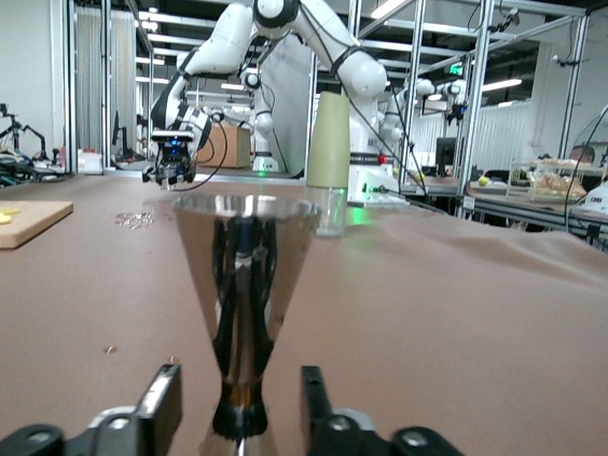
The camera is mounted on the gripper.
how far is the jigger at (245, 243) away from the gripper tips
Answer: About 0.078 m.
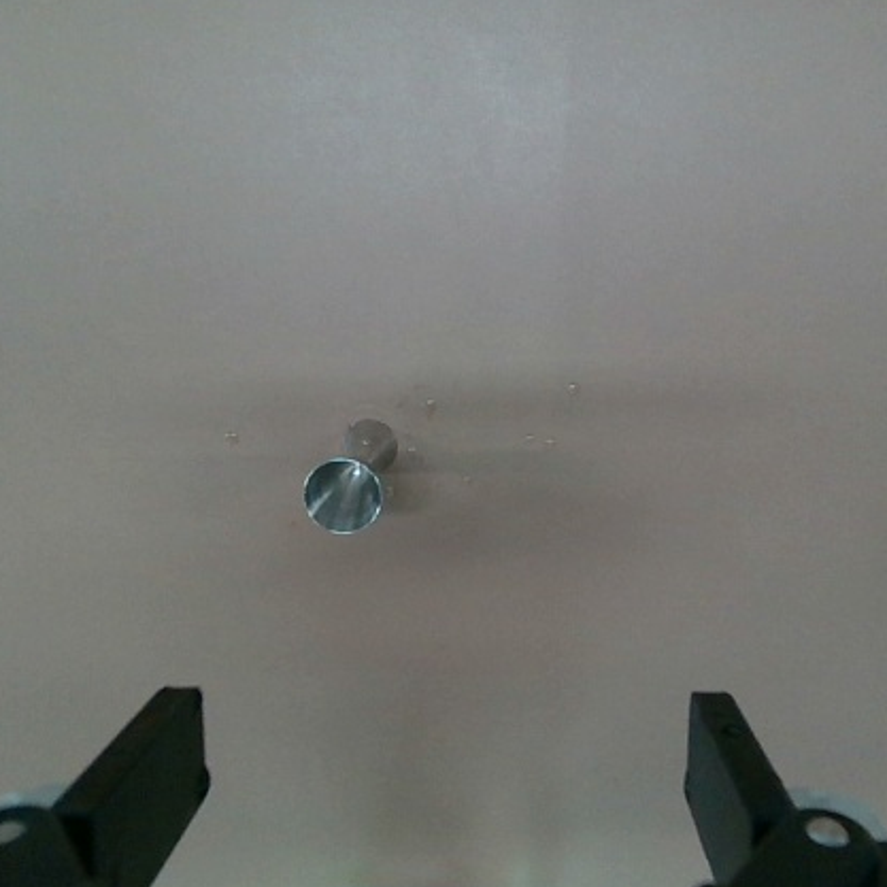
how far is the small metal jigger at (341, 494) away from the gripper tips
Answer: About 0.356 m.
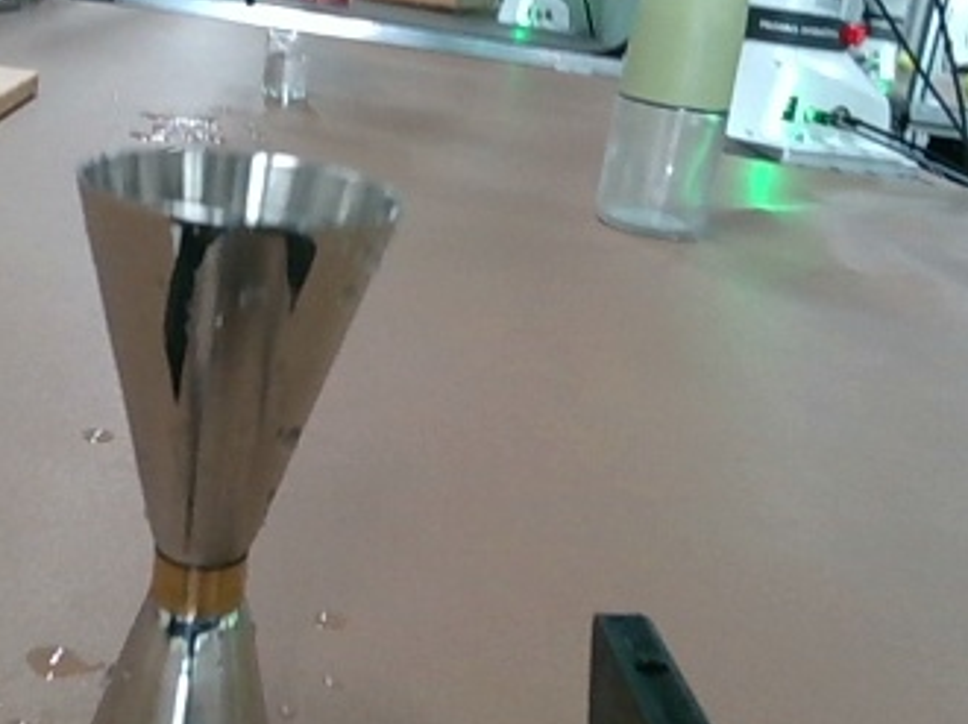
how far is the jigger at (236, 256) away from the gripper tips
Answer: About 0.059 m.
